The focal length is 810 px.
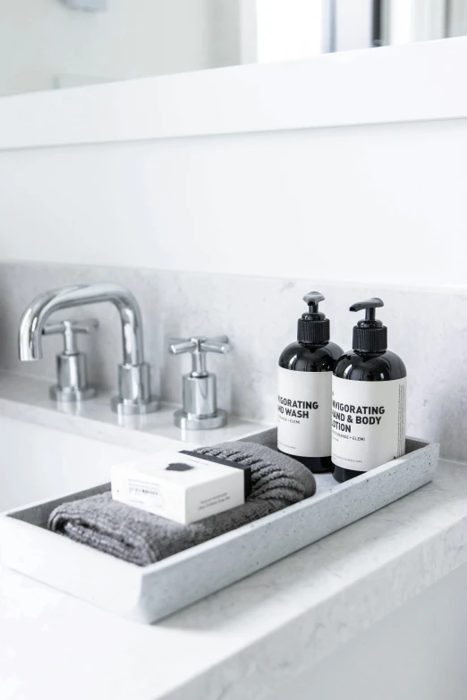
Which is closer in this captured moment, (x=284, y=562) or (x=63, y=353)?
(x=284, y=562)

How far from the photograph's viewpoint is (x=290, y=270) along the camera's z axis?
3.12 ft

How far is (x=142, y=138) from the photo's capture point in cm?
105

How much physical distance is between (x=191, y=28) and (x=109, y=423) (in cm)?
51

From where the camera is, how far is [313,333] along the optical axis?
782mm

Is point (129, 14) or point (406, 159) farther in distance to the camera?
point (129, 14)

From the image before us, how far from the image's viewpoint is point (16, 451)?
1149 millimetres

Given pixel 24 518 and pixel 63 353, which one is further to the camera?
pixel 63 353

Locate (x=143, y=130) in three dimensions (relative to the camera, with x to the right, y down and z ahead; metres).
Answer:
(-0.12, -0.28, 1.04)

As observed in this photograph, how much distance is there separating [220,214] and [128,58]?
0.26 meters

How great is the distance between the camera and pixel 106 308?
1147 mm

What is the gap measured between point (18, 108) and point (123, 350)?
415 millimetres

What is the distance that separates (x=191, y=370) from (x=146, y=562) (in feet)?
1.61

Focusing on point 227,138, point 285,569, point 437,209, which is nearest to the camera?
point 285,569

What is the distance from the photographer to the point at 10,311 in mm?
1295

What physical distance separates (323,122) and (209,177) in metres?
0.18

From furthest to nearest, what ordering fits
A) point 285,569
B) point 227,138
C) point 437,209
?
point 227,138 > point 437,209 > point 285,569

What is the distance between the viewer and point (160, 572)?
0.51 meters

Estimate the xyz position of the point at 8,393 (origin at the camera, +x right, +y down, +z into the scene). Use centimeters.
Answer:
(-33, 6, 118)

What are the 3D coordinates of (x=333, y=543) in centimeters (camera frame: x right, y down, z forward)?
(8, 15, 64)

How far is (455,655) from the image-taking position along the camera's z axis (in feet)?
2.45

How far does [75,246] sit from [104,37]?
293 mm

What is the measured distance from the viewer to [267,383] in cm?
98
